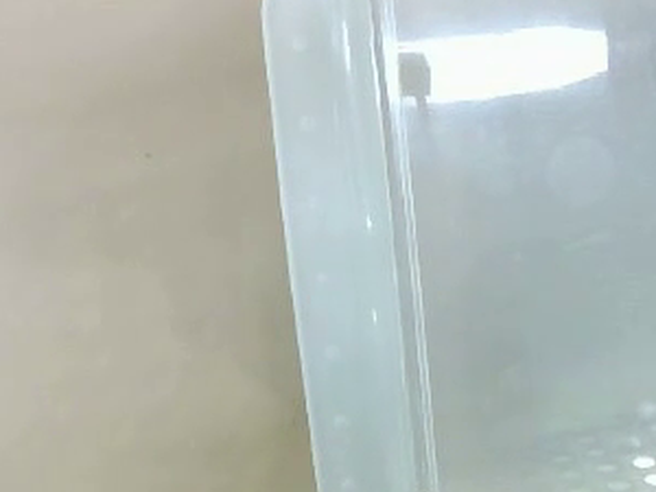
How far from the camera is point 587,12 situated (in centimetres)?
18.2

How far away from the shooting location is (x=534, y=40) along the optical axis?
184mm

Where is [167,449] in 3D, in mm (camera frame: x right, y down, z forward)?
(-45, 56, 212)

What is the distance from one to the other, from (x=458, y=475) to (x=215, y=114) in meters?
0.114

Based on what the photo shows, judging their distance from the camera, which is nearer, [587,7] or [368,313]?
[368,313]

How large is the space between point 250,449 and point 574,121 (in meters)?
0.121

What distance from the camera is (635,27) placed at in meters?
0.181

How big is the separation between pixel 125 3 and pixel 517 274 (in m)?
0.120

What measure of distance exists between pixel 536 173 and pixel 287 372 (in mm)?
82

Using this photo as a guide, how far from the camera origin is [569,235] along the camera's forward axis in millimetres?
192

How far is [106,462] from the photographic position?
21.5cm

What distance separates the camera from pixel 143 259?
20.3cm

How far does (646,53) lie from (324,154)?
116mm

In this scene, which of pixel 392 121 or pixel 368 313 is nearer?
pixel 368 313

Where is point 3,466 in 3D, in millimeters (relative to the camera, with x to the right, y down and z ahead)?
(-99, 64, 218)

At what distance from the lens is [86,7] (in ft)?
0.631

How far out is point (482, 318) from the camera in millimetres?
197

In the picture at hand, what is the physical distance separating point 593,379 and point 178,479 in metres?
0.118

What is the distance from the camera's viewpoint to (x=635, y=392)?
7.76 inches

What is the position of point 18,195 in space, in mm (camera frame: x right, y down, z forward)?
(-83, -15, 203)

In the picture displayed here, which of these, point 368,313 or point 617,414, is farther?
point 617,414
